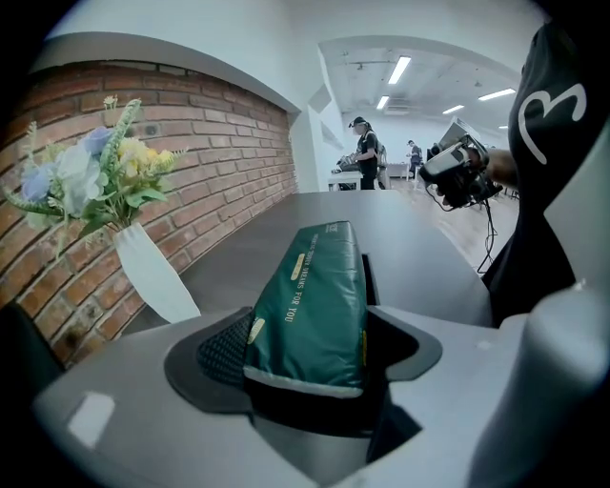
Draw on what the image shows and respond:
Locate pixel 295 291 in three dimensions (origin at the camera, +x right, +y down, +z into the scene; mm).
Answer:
(-8, 37, 103)

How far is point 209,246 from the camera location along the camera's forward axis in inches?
18.61

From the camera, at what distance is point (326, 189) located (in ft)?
4.711

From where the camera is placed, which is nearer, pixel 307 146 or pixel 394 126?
pixel 307 146

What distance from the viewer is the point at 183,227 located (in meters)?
0.375

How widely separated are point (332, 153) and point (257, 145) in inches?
105.33

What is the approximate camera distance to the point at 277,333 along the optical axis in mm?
84

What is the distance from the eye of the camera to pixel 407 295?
0.715 ft

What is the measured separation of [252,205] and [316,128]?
987 mm

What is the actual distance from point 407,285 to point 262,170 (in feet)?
2.765

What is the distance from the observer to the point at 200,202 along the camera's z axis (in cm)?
42.8

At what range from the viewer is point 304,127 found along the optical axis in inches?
37.95

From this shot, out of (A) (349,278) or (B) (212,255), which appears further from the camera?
(B) (212,255)

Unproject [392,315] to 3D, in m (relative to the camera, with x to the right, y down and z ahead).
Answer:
(0.051, 0.044, 0.073)

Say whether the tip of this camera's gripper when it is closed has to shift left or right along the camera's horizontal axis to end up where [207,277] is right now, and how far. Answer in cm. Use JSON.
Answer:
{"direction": "left", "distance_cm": 27.7}

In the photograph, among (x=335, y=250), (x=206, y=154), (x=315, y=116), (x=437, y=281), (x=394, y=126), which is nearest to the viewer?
(x=335, y=250)

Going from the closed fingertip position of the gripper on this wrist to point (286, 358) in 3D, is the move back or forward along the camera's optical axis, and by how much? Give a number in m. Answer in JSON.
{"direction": "back", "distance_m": 0.039}

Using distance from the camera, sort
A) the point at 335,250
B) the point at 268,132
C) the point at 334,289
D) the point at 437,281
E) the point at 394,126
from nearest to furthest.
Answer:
the point at 334,289 → the point at 335,250 → the point at 437,281 → the point at 268,132 → the point at 394,126

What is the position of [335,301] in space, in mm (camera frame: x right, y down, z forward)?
(20, 41, 94)

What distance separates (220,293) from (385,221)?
546mm

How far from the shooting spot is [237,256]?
410 millimetres

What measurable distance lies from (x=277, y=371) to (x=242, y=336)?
3.2 cm

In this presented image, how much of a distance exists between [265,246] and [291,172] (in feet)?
2.897

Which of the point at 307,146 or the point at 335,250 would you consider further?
the point at 307,146

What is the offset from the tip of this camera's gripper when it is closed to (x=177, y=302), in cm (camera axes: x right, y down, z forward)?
(-23.4, 5.3, 8.1)

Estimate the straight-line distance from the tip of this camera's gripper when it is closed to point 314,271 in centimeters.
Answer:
3.1

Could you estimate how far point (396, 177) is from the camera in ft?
13.679
